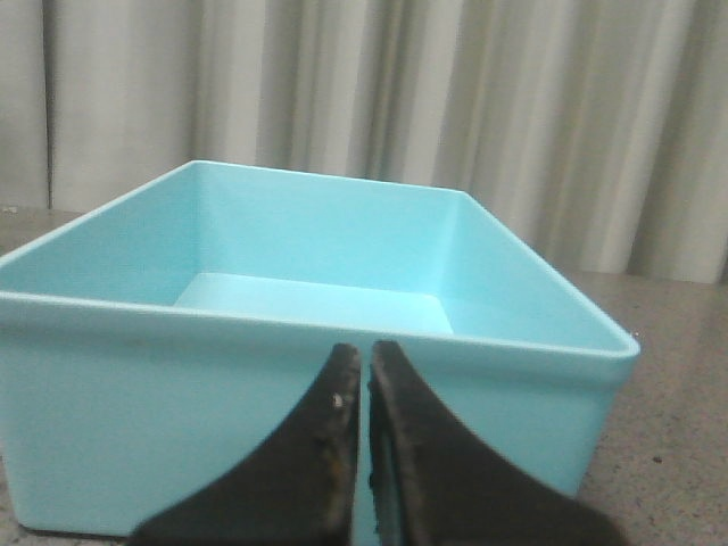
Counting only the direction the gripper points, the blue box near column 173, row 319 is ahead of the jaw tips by 7.2 cm.
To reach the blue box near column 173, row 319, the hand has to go left.
